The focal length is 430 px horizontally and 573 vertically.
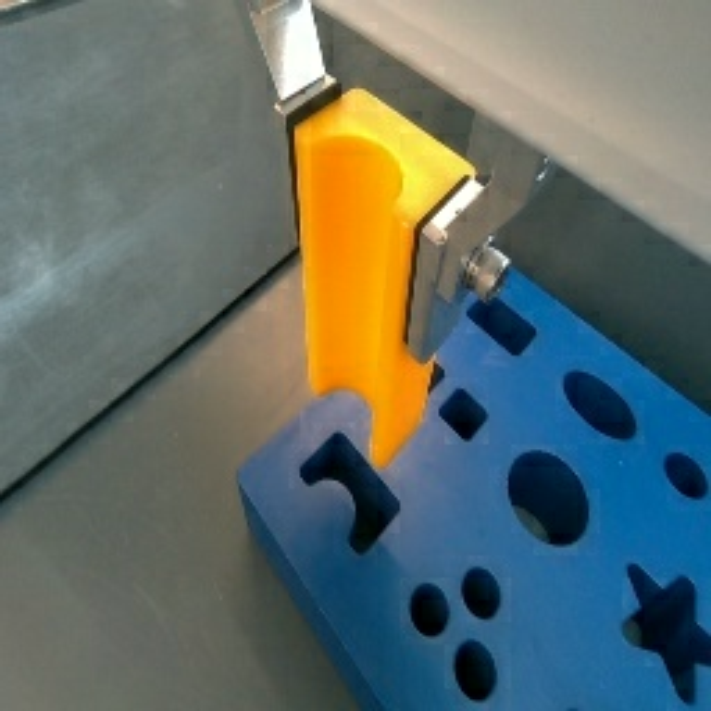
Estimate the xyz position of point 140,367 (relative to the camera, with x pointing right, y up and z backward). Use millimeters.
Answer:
(-154, -7, -320)

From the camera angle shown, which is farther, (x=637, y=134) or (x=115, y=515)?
(x=115, y=515)

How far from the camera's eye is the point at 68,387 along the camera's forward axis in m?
0.295

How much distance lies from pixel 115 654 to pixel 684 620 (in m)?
0.293

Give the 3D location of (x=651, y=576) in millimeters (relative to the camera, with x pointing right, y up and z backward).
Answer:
(150, -82, -211)

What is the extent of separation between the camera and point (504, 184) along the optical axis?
0.099 meters

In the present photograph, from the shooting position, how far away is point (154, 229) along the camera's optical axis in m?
0.337

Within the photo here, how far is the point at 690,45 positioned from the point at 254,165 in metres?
0.369

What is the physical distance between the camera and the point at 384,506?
0.244 m

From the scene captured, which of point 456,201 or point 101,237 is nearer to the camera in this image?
point 456,201

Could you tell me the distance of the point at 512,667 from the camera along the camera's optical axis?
0.189 metres

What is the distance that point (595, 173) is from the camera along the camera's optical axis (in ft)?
0.228

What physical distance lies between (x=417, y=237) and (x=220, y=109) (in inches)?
12.87

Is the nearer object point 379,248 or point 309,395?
point 379,248

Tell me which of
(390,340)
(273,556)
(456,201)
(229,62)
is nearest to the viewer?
(456,201)

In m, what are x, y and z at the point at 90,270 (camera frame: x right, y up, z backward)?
(-0.185, 0.046, -0.309)

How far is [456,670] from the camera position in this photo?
0.672ft

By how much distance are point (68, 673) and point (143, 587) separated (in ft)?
0.147

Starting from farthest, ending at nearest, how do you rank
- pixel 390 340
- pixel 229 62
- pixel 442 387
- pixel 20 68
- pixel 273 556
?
pixel 229 62
pixel 20 68
pixel 442 387
pixel 273 556
pixel 390 340

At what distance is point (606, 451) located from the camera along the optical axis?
248 millimetres

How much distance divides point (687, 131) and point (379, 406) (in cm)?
11.0

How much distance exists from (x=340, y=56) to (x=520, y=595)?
1.255 ft

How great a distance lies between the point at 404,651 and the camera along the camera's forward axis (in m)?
0.192
